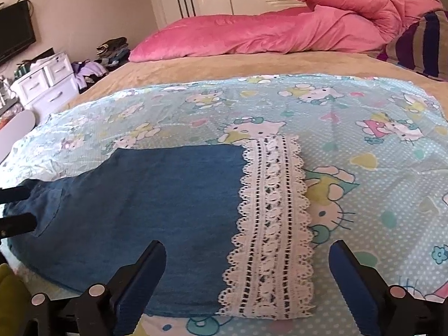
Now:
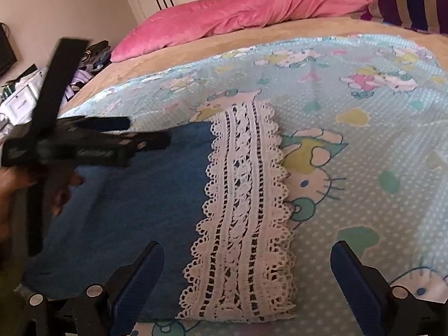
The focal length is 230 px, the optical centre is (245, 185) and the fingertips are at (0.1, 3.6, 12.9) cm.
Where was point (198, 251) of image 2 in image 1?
[235, 260]
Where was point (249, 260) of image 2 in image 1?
[283, 269]
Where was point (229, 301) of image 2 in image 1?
[265, 300]
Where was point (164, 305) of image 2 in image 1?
[203, 303]
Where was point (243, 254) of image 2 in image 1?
[278, 265]
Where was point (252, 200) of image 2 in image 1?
[283, 223]
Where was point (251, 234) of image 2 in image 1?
[283, 249]
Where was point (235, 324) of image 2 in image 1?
[263, 320]
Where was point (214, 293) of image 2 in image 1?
[250, 294]
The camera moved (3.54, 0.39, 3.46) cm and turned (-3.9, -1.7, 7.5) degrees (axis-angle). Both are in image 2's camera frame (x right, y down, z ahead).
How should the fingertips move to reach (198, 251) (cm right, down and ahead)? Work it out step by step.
Same point in image 1: (235, 260)
Lens distortion: small
With the camera's turn undone = (235, 260) rotated by (3.9, 1.7, -7.5) degrees = (251, 243)
Parallax in x = 251 - 198 = 53 px
Pixels from centre = 251 - 245 = 6 px
Depth = (focal length * move right - pixels from centre * move ahead) / parallax = (230 * 3.54 - 6 * 3.46) / 53 = (814.2 - 20.76) / 53 = 793.44 / 53 = 15.0 cm
Right of the camera ≈ -3.2 cm
Down from the camera ≈ 4.5 cm
Offset = (right, down, depth) - fingertips = (-3.2, 4.5, 15.0) - (0.1, 3.6, 12.9) = (-3.3, 0.9, 2.1) cm
Between the fingers? no
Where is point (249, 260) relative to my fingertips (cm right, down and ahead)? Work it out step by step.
Same point in image 1: (283, 269)
Lens distortion: small
With the camera's turn undone = (283, 269) rotated by (3.9, 1.7, -7.5) degrees = (299, 246)
Parallax in x = 299 - 249 = 50 px
Pixels from centre = 299 - 245 = 54 px
Depth = (focal length * move right - pixels from centre * move ahead) / parallax = (230 * 3.54 - 54 * 3.46) / 50 = (814.2 - 186.84) / 50 = 627.36 / 50 = 12.5 cm
Right of the camera = (x - centre x) * depth / focal length = (249 - 245) * 12.5 / 230 = 0.2 cm
Down from the camera = (y - centre y) * depth / focal length = (260 - 185) * 12.5 / 230 = 4.1 cm
Offset = (right, down, depth) - fingertips = (0.2, 4.1, 12.5) - (0.1, 3.6, 12.9) = (0.1, 0.5, -0.4) cm
Between the fingers? yes
